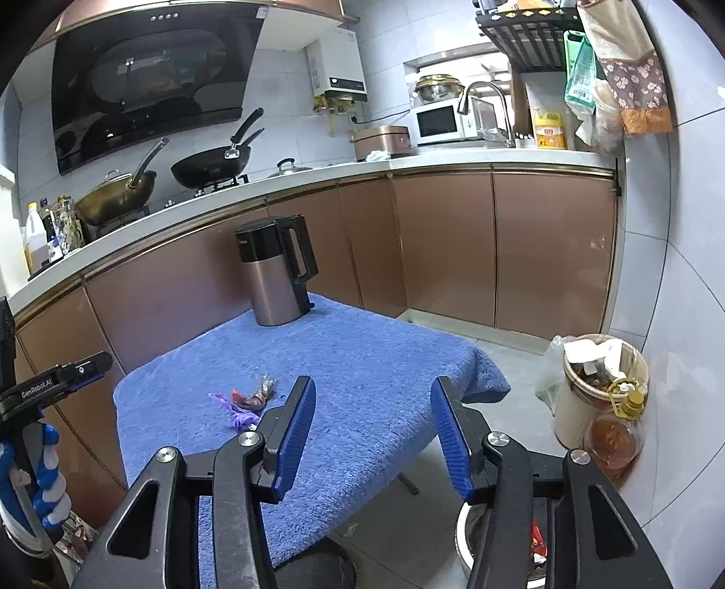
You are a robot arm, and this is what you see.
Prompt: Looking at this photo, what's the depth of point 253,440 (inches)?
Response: 2.9 in

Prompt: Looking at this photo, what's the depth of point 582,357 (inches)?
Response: 22.7 in

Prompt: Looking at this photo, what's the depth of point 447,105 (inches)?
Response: 51.4 in

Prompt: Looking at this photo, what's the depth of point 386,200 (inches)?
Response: 46.7 in

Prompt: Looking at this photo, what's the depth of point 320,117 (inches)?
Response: 58.7 in

